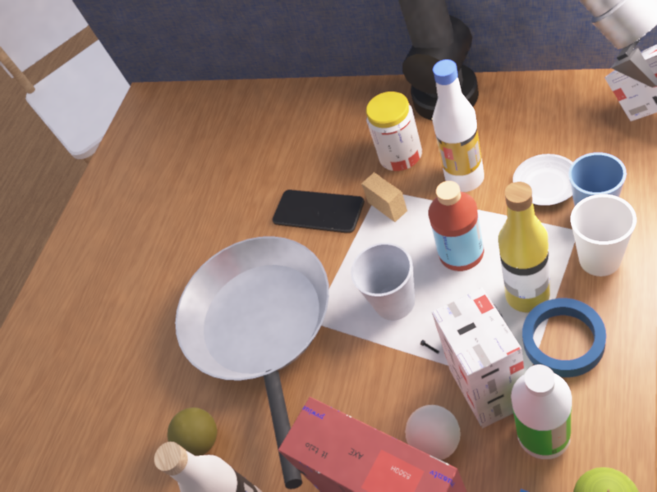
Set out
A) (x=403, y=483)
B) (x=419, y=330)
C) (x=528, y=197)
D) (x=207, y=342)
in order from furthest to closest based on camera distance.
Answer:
(x=207, y=342), (x=419, y=330), (x=528, y=197), (x=403, y=483)

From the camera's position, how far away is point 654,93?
3.185 ft

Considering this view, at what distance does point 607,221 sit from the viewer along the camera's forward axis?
3.077ft

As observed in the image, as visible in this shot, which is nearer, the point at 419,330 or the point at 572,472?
the point at 572,472

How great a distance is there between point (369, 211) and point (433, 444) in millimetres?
418

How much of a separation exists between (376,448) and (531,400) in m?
0.186

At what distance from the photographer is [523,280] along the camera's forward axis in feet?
2.890

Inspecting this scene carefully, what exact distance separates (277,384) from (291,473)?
5.45 inches

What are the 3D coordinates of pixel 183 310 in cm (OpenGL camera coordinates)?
(-22.1, -9.8, -106.4)

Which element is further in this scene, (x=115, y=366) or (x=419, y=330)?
(x=115, y=366)

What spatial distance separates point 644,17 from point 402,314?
50.2 cm

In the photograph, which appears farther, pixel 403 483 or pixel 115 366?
pixel 115 366

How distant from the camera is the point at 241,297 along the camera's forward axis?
3.578 feet

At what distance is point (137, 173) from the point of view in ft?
4.344

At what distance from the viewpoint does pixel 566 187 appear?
1040 mm

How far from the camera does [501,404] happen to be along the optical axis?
84.3cm

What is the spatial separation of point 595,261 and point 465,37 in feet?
1.401

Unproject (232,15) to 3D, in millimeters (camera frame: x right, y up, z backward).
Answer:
(-174, 415, -1259)

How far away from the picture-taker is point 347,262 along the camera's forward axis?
3.533 ft

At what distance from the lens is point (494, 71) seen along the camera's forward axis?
1.217 metres

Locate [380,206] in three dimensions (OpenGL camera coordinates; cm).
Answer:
(8.2, 6.2, -109.3)

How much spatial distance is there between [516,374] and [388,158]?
0.454 m

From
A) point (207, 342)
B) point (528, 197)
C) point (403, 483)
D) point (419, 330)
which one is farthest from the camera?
point (207, 342)
